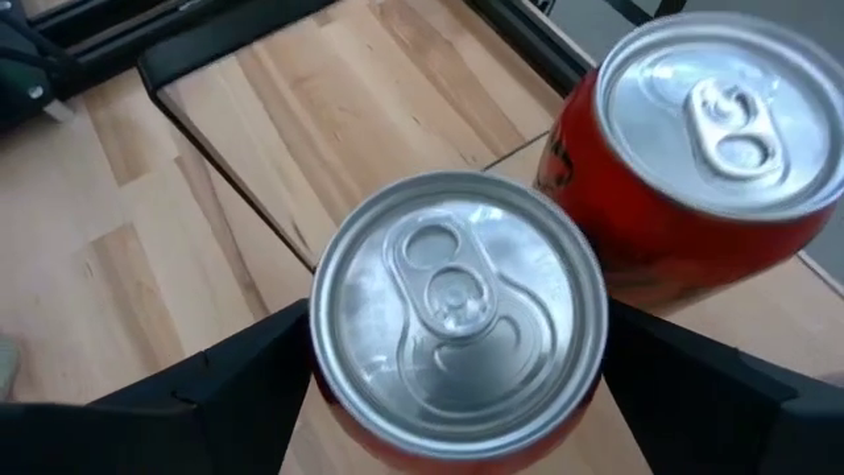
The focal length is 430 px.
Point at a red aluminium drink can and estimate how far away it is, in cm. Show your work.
Location: (693, 165)
Endpoints: (626, 36), (780, 260)
Size in pixels = sqrt((780 - 626)^2 + (260 - 36)^2) = 272 px
Physical size: about 6.0 cm
Depth = focal length * physical size / size in pixels = 430 * 6.0 / 272 = 9.5 cm
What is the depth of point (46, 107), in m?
0.31
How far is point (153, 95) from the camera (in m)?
0.09
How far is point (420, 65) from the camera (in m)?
0.32
